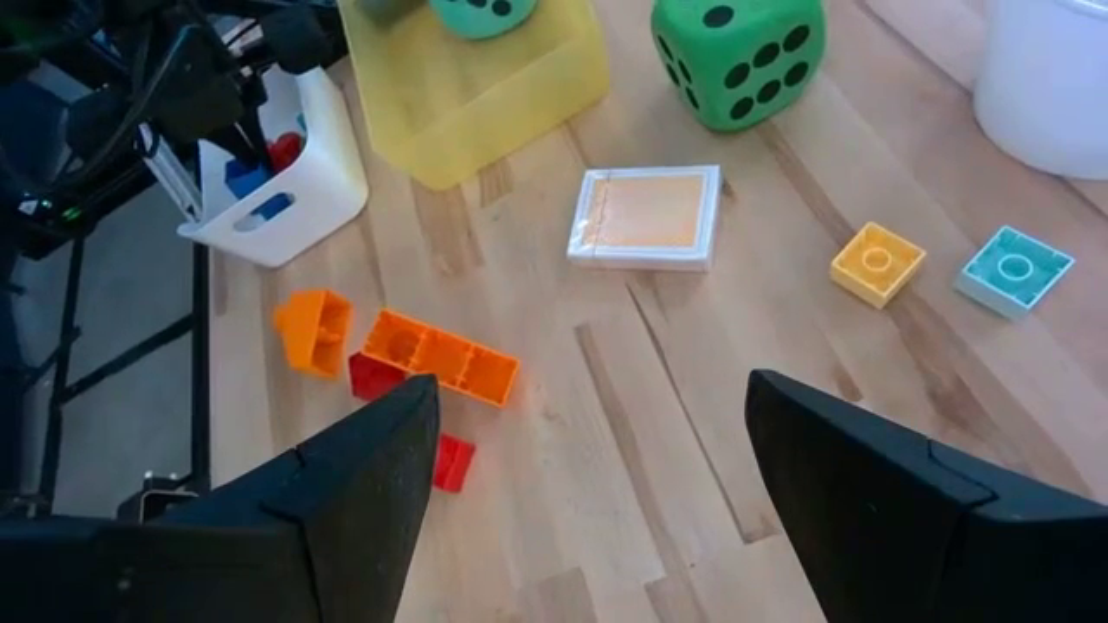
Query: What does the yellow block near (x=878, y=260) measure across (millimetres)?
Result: About 34 mm.
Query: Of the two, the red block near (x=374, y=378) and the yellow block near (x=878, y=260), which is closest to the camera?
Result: The yellow block.
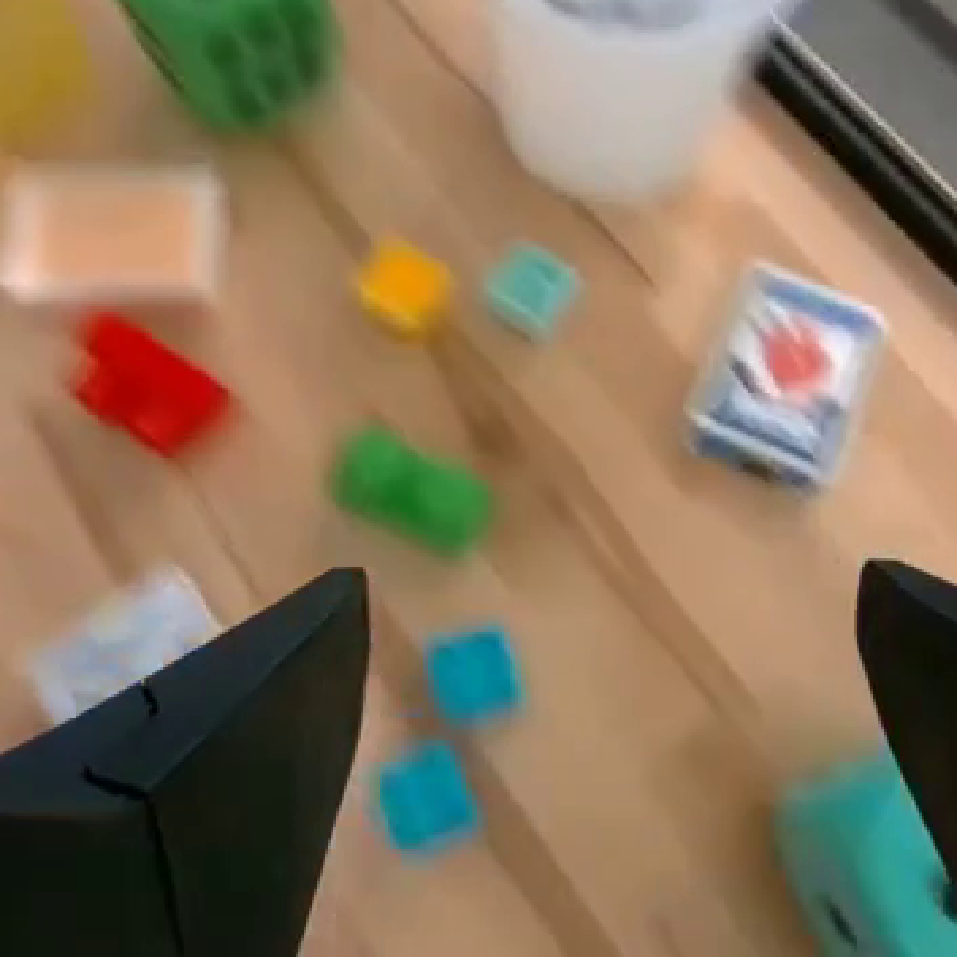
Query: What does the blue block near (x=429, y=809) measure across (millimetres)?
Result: About 31 mm.
